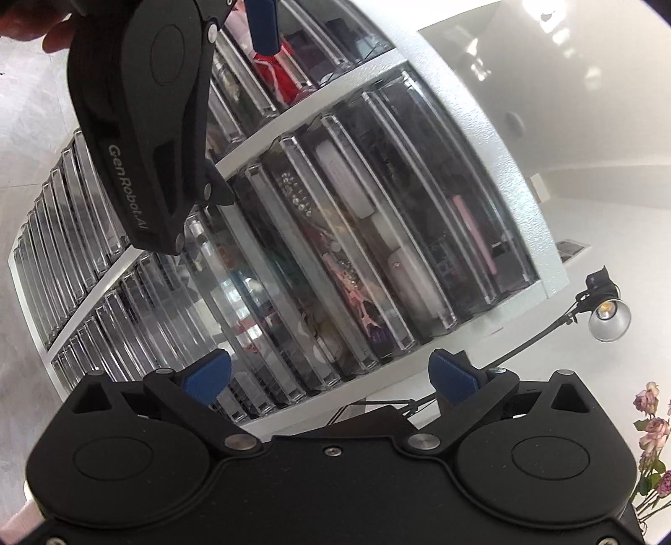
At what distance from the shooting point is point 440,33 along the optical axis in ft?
6.507

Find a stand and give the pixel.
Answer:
(608, 319)

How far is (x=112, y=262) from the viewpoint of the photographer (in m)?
0.345

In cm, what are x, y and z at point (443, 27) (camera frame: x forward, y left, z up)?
(186.1, -94.1, 206.9)

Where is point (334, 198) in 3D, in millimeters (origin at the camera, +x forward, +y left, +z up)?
(281, -4, 70)

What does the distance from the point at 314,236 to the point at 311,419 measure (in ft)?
0.639

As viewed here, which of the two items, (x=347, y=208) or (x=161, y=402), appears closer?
(x=161, y=402)

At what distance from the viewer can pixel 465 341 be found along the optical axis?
0.263 metres

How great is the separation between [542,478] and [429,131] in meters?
0.273

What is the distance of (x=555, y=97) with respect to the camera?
1857 mm

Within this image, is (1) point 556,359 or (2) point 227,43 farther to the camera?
(1) point 556,359

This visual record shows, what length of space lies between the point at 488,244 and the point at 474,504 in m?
0.258

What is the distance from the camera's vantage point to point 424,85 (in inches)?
9.32

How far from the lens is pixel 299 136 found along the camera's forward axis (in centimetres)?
27.2

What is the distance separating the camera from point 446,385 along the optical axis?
0.107m

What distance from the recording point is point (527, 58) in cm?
184.0

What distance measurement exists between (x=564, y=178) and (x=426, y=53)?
3.246m

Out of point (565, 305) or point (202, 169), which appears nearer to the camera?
point (202, 169)
